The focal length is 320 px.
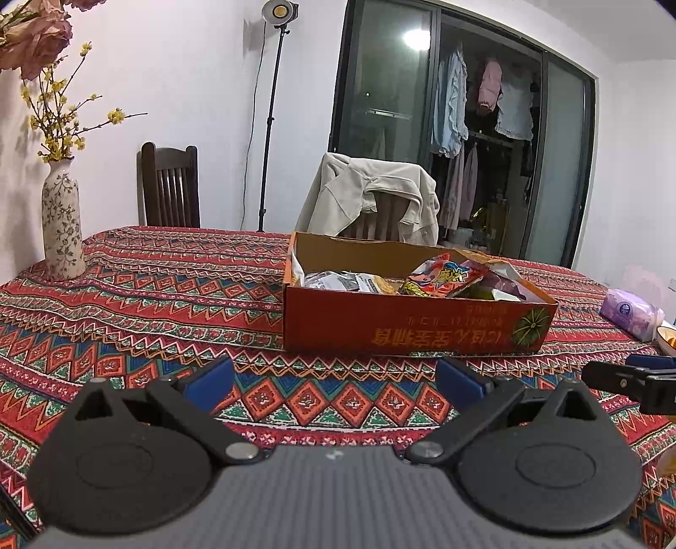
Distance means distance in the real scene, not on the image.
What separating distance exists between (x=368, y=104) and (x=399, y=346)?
6.646ft

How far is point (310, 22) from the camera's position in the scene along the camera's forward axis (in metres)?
1.50

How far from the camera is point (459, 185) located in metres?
3.03

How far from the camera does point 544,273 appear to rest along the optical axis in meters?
0.73

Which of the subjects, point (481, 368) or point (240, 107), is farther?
point (240, 107)

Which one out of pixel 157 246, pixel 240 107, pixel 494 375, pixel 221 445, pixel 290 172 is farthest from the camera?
pixel 290 172

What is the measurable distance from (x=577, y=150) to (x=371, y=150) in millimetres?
1910

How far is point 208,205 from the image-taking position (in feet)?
4.42

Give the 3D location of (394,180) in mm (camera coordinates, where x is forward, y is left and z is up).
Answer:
(1228, -242, 408)

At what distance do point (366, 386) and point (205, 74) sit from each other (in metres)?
1.36

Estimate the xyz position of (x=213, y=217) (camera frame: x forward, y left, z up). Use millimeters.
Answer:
(1442, 595, 309)

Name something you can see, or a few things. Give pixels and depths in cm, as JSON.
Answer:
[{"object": "patterned tablecloth", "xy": [148, 295], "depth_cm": 36.4}]

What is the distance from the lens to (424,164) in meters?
1.98

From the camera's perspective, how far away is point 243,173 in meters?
1.70

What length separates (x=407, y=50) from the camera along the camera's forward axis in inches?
68.40

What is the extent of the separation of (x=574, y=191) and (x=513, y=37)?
143.3 cm

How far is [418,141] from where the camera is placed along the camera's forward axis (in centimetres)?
197.3

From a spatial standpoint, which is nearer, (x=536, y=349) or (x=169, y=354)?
(x=169, y=354)
